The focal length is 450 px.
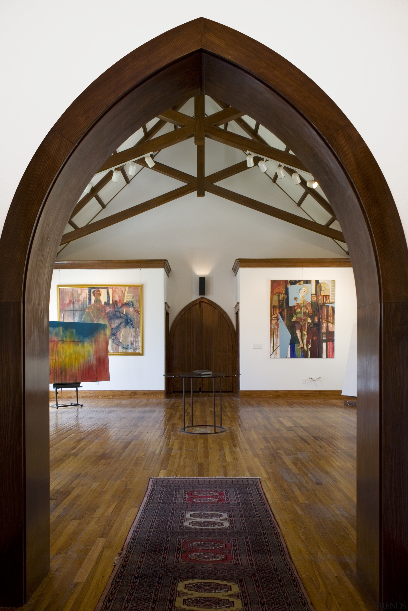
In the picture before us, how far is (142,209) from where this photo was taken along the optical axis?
1144cm

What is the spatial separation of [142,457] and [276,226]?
837cm

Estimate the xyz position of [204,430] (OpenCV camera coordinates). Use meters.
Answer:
(0.01, 1.86, 6.70)

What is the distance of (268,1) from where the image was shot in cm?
231

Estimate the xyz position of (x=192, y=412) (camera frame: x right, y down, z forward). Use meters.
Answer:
(-0.18, 1.77, 7.43)

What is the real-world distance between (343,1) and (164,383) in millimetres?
9011

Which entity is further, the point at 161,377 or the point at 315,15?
the point at 161,377

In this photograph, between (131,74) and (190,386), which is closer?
(131,74)

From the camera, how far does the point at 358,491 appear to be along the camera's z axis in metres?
2.44

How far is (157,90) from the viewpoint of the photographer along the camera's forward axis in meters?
2.49

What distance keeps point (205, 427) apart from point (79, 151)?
213 inches

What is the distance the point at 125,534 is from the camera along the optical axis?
299 centimetres

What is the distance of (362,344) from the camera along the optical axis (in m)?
2.40

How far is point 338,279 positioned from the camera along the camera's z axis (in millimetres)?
10539

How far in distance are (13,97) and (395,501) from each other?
9.09 ft

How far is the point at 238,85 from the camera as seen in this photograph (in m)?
2.48

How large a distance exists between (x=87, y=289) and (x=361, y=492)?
350 inches

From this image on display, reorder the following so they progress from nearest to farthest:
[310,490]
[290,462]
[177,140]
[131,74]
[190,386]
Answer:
[131,74] → [310,490] → [290,462] → [177,140] → [190,386]

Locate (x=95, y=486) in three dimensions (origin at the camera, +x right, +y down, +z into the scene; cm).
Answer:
(-97, 162, 402)

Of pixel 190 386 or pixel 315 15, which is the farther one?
pixel 190 386

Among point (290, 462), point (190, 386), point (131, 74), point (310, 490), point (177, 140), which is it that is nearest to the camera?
point (131, 74)

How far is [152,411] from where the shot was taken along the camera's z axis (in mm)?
8469

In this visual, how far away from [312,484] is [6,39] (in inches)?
157
